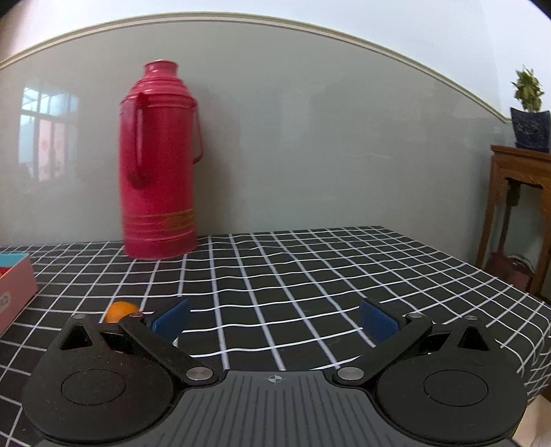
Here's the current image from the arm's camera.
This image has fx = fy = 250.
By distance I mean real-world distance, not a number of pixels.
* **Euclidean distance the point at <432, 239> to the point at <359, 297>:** 0.650 meters
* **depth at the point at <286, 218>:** 0.607 meters
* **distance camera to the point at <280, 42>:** 0.491 meters
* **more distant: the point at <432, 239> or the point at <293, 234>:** the point at <432, 239>
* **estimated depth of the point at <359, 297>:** 0.312 meters
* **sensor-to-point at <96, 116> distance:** 0.420 meters
